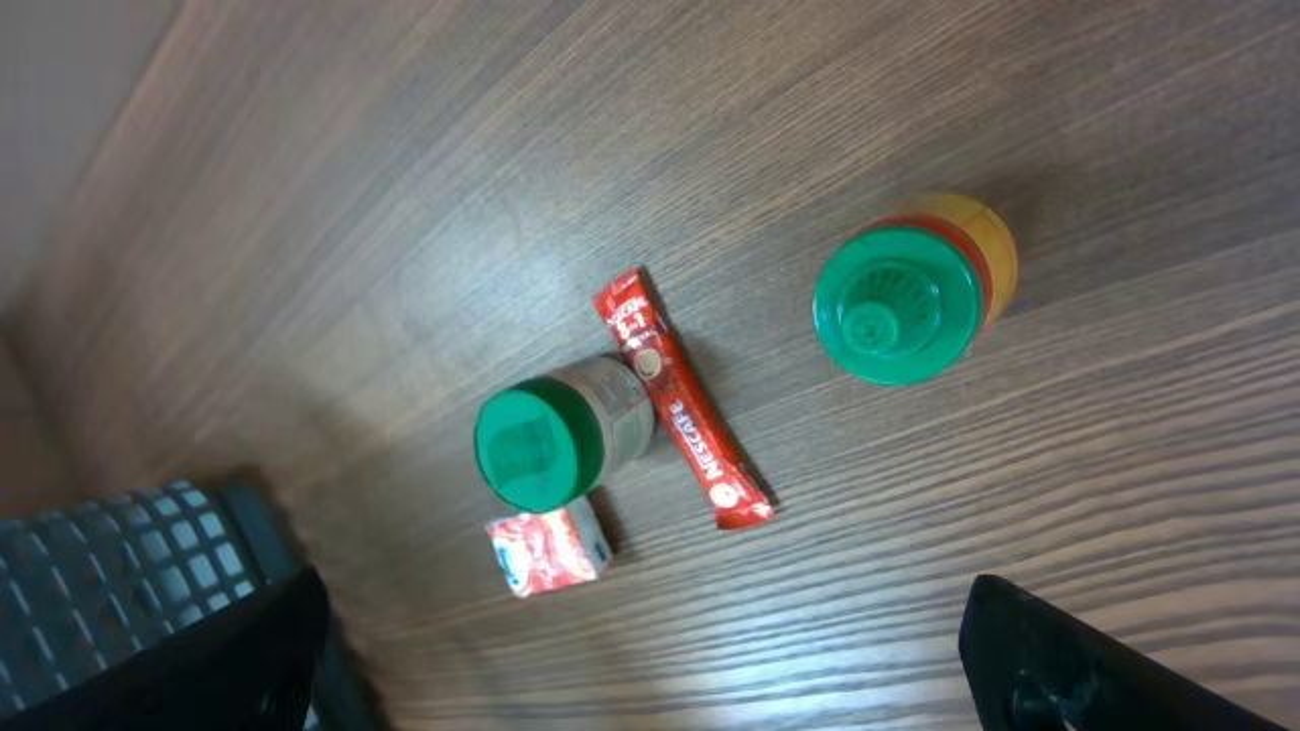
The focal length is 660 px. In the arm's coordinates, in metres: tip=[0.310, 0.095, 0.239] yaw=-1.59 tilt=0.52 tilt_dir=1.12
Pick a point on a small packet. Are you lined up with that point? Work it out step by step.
Small packet: pixel (553, 547)
Where the gripper would land: (891, 335)
Offset right in the picture ≈ -0.183 m
Offset up in the picture ≈ -0.145 m
Picture right, in the arm's axes = (cos(yaw), sin(yaw)) = (cos(-1.59), sin(-1.59)) = (-0.019, -1.000)
Picture up, in the arm's axes = (-sin(yaw), cos(yaw)) = (1.000, -0.019)
Move = offset right * picture right + offset up * picture up = -0.183 * (-0.019, -1.000) + (-0.145) * (1.000, -0.019) = (-0.142, 0.186) m
New position = tip + move = (0.310, 0.095) + (-0.142, 0.186) = (0.168, 0.281) m
Distance to move = sqrt((-0.142)^2 + 0.186^2) = 0.234 m
Lined up (within 0.02 m)? 0.234 >= 0.02, so no
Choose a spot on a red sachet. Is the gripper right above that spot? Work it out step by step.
Red sachet: pixel (742, 508)
Where the gripper would land: (891, 335)
Offset right in the picture ≈ -0.068 m
Offset up in the picture ≈ -0.100 m
Picture right, in the arm's axes = (cos(yaw), sin(yaw)) = (cos(-1.59), sin(-1.59)) = (-0.019, -1.000)
Picture up, in the arm's axes = (-sin(yaw), cos(yaw)) = (1.000, -0.019)
Move = offset right * picture right + offset up * picture up = -0.068 * (-0.019, -1.000) + (-0.100) * (1.000, -0.019) = (-0.099, 0.070) m
New position = tip + move = (0.310, 0.095) + (-0.099, 0.070) = (0.211, 0.165) m
Distance to move = sqrt((-0.099)^2 + 0.070^2) = 0.121 m
Lined up (within 0.02 m)? 0.121 >= 0.02, so no
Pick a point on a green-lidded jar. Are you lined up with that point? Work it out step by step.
Green-lidded jar: pixel (565, 425)
Where the gripper would land: (891, 335)
Offset right in the picture ≈ -0.131 m
Offset up in the picture ≈ -0.042 m
Picture right, in the arm's axes = (cos(yaw), sin(yaw)) = (cos(-1.59), sin(-1.59)) = (-0.019, -1.000)
Picture up, in the arm's axes = (-sin(yaw), cos(yaw)) = (1.000, -0.019)
Move = offset right * picture right + offset up * picture up = -0.131 * (-0.019, -1.000) + (-0.042) * (1.000, -0.019) = (-0.040, 0.132) m
New position = tip + move = (0.310, 0.095) + (-0.040, 0.132) = (0.270, 0.227) m
Distance to move = sqrt((-0.040)^2 + 0.132^2) = 0.138 m
Lined up (within 0.02 m)? 0.138 >= 0.02, so no
